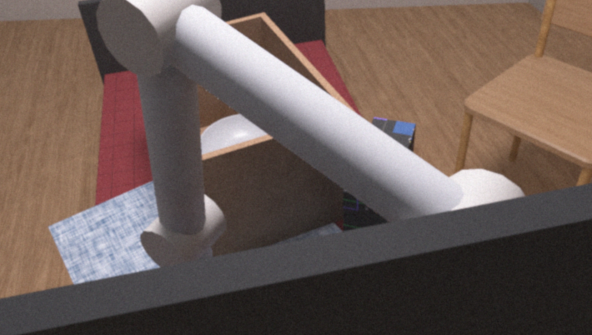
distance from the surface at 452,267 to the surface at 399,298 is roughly 0.027 meters
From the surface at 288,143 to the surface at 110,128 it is 0.858 meters.
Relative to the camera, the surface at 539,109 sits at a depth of 1.739 meters.
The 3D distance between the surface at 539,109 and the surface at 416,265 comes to 1.653 meters.
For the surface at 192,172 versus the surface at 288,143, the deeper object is the surface at 192,172.
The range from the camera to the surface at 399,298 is 0.259 meters.
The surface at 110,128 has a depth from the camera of 1.239 meters.
